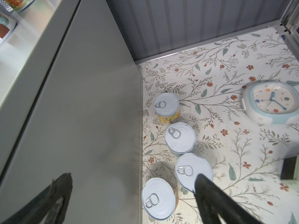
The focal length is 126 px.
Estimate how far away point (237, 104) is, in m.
0.35
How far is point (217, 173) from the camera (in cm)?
30.4
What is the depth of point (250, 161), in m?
0.29
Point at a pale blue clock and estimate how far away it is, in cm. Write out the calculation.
Pixel: (272, 102)
Edges: (268, 81), (275, 124)
Apparent size = sqrt((275 - 268)^2 + (124 - 81)^2) = 44 px
Physical size ≈ 10.1 cm
Distance from the camera = focal length * physical size / apparent size = 126 * 10.1 / 44 = 28.9 cm
